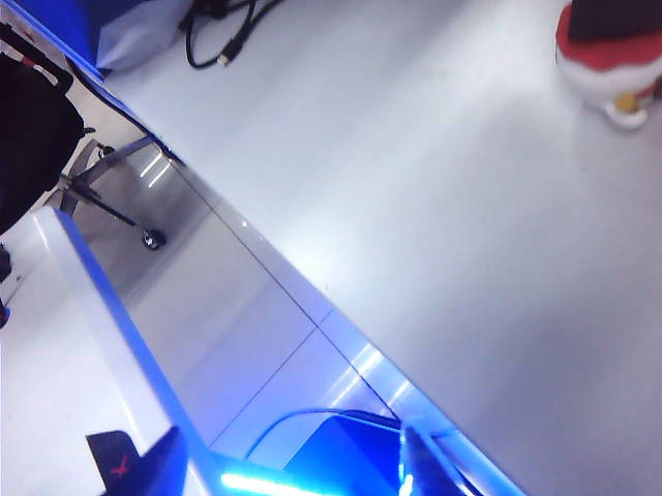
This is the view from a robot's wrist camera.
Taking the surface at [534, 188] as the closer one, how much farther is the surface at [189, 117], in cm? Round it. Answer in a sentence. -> That's about 17 cm.
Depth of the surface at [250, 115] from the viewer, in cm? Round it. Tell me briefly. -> 37 cm.
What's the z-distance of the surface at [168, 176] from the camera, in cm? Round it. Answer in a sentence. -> I'd estimate 179 cm.
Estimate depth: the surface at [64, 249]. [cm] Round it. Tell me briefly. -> 42 cm from the camera.
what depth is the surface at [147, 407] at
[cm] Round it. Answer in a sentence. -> The surface at [147, 407] sits about 30 cm away.
